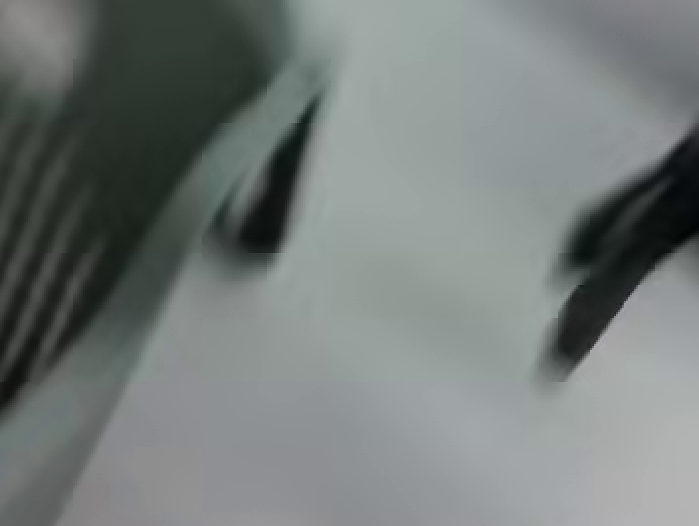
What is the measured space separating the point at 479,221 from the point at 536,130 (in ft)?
0.387

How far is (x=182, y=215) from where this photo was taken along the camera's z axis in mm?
238

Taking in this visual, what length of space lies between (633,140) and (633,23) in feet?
0.315

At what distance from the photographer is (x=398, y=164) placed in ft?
2.089

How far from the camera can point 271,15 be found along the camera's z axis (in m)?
0.290

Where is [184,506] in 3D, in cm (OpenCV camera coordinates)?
(-5.7, 8.4, 42.8)

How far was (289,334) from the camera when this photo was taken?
1.680 ft

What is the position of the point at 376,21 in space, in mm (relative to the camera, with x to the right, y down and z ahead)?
(16, -145, 734)

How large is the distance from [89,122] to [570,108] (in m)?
0.485

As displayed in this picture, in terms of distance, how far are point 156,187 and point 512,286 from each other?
31.0 centimetres

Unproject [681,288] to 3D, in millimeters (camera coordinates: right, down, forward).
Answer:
(179, 13, 673)

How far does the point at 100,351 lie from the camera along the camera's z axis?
24.2 centimetres

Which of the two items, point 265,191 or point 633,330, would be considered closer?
point 265,191

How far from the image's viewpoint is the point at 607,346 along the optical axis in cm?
60.4

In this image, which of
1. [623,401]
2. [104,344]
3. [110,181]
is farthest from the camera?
[623,401]

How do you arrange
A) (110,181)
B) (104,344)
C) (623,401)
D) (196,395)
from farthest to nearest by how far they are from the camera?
(623,401), (196,395), (110,181), (104,344)

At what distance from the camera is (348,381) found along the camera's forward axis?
1.668 ft

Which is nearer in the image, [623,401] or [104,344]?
[104,344]

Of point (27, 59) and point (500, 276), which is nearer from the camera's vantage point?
point (27, 59)

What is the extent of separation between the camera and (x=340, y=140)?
2.062 ft

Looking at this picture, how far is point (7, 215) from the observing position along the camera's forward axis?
35.6 cm

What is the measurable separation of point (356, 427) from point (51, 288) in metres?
0.169

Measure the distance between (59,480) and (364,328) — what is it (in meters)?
0.244
